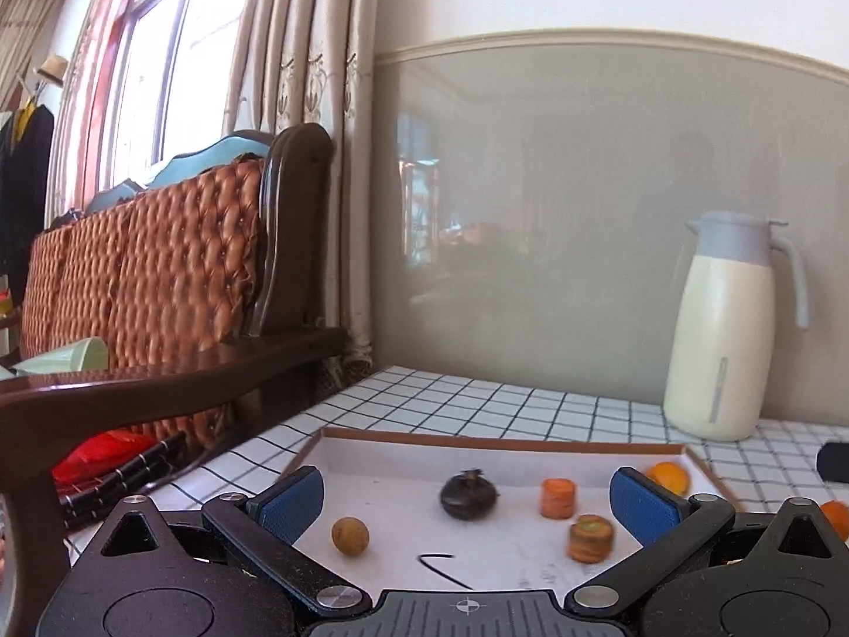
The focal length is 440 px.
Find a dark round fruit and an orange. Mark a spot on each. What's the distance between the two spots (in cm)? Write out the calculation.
Dark round fruit: pixel (466, 496), depth ~ 32.1 cm
Orange: pixel (678, 474), depth ~ 34.0 cm
Offset in the image plane ~ 18.3 cm
Depth offset = 34.0 - 32.1 = 1.9 cm
Straight-line distance = sqrt(offset in the image plane**2 + depth offset**2) = sqrt(18.3**2 + 1.9**2) = 18.4 cm
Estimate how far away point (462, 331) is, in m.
0.709
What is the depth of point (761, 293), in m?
0.424
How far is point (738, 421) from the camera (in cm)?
45.3
